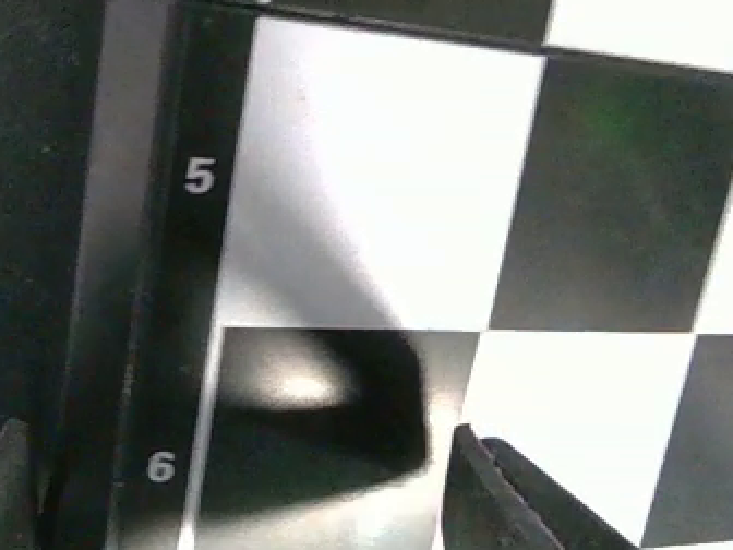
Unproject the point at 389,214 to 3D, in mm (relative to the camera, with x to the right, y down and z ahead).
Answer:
(2, -6, 92)

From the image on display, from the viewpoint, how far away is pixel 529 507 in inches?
3.03

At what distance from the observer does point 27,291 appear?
9.3cm

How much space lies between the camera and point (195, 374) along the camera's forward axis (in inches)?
3.49

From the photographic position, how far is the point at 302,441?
9.7 centimetres

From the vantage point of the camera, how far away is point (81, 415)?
8.6 centimetres

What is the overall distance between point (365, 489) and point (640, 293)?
4.1 cm

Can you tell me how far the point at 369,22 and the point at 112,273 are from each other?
0.04m

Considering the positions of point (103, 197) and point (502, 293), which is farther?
point (502, 293)

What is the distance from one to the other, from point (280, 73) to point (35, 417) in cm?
5.1

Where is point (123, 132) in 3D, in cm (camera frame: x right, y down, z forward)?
(-2.3, -1.3, 7.7)

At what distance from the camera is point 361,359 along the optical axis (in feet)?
0.32

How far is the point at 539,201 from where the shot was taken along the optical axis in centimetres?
10.0

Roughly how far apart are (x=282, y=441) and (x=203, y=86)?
0.04 metres

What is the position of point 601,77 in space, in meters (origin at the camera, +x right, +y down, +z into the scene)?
(0.026, -0.022, 0.097)

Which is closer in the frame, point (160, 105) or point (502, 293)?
point (160, 105)

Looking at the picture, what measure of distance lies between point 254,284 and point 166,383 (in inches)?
0.53

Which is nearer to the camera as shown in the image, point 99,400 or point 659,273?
point 99,400

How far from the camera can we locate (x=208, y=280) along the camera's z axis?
0.281ft

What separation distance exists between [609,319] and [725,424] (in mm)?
28

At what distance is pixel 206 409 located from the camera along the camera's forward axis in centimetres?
9.0
